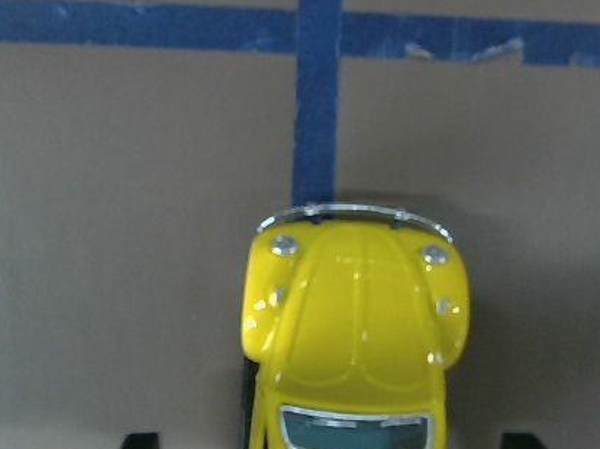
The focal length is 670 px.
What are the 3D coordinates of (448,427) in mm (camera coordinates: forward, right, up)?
(167, 37, -50)

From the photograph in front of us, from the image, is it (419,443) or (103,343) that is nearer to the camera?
(419,443)

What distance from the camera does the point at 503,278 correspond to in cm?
16.2

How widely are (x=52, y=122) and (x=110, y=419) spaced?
7.3cm

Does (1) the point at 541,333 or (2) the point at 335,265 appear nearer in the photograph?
(2) the point at 335,265

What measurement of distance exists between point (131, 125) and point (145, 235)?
26 millimetres

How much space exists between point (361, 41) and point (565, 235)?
6.7cm

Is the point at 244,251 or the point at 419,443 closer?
the point at 419,443

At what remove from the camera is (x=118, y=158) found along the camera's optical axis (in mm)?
155

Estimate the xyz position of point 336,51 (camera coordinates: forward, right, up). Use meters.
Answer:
(0.153, 0.008, 0.040)

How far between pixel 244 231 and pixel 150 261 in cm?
2.4

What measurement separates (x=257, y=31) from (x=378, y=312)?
0.069 meters

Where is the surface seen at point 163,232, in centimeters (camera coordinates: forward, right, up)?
(15.8, -3.2, -0.2)

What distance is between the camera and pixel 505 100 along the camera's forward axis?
0.156 meters

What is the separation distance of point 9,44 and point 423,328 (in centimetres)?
11.1

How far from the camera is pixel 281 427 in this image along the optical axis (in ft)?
0.419

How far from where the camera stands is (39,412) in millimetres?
163

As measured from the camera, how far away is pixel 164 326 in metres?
0.161

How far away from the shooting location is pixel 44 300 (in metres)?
0.159

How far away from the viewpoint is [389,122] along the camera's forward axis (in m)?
0.156

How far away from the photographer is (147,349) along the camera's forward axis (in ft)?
0.530
